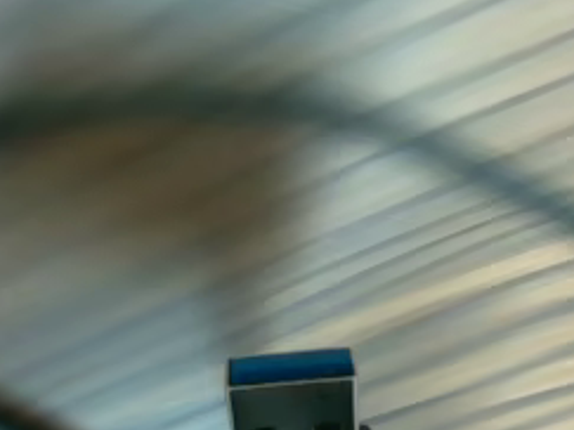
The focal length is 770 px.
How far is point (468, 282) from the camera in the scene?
0.138 meters

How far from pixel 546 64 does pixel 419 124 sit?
0.083 ft

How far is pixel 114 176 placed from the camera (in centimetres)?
12.2

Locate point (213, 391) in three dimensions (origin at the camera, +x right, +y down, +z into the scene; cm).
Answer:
(-1.3, 3.1, 13.3)

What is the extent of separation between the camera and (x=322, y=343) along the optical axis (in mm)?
135

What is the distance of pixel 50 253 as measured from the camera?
0.123 m

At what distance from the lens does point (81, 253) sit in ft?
0.406

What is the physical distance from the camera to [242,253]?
129 millimetres

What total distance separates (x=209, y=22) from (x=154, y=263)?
0.128 feet

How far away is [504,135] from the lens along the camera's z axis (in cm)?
13.3

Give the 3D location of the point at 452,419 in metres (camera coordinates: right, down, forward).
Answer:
(0.032, 0.039, 0.144)

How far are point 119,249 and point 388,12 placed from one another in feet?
0.190

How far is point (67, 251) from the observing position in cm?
12.3

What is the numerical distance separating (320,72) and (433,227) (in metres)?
0.034

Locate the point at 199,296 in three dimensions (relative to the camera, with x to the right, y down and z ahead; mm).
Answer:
(-14, 14, 129)

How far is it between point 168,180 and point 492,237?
0.058 metres

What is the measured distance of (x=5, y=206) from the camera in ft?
0.394

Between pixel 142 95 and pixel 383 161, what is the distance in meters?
0.041
